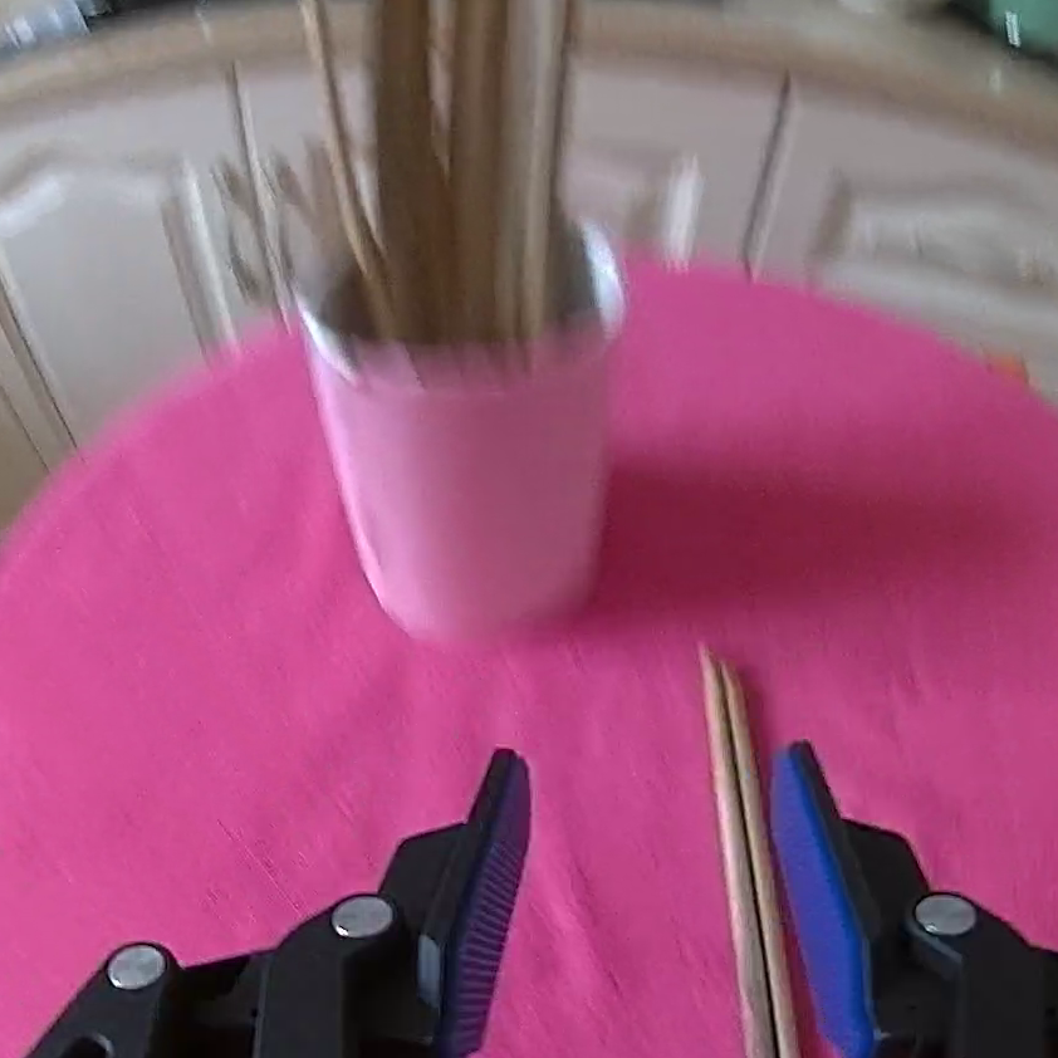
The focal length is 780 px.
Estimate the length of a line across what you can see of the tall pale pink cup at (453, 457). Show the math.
Physical size ≈ 7.6 cm
Edges: (336, 488), (608, 417)
Size in pixels = sqrt((608 - 336)^2 + (488 - 417)^2) = 281 px
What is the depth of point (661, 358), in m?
0.336
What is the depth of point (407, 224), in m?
0.190
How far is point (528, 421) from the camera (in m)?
0.175
